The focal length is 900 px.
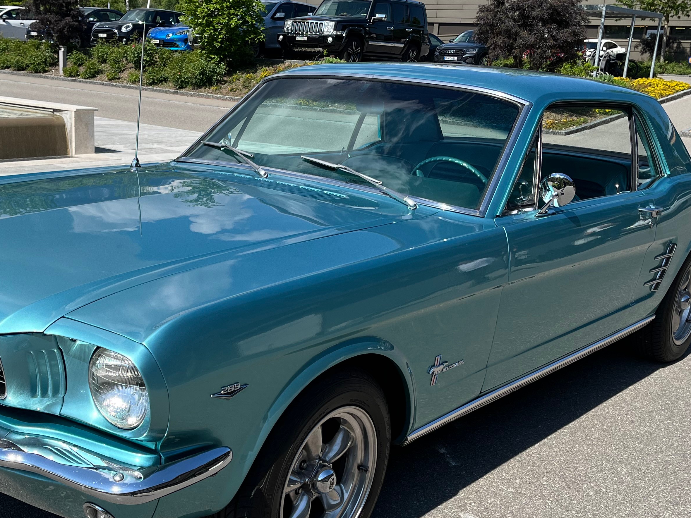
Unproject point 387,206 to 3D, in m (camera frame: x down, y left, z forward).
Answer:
(-0.21, -0.16, 3.58)

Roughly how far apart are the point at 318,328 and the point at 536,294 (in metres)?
1.38

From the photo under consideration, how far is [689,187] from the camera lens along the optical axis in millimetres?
5146

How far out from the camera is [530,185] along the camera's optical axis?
3851 mm

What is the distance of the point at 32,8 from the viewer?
32935mm

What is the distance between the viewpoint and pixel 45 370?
7.79ft

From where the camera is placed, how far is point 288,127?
169 inches

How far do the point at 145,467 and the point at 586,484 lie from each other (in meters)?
2.28

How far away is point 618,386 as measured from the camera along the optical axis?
513 cm

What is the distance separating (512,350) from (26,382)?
2.03 meters

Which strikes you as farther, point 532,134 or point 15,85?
point 15,85

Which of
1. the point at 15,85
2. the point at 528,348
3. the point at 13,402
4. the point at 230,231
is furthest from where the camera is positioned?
the point at 15,85

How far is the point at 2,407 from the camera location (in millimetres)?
2506

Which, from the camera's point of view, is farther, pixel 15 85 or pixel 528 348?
pixel 15 85

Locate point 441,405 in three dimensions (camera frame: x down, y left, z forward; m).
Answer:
(0.55, -0.36, 3.39)

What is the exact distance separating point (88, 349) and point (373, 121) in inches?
83.4

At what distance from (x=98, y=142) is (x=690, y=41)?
50519 millimetres

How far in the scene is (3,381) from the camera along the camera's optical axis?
2449mm

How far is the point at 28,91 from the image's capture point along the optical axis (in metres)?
23.0

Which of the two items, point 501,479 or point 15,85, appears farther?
point 15,85

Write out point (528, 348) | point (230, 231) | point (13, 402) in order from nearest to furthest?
point (13, 402) → point (230, 231) → point (528, 348)

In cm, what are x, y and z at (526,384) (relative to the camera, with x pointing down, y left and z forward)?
(56, -79, 403)

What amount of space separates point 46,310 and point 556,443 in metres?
2.74
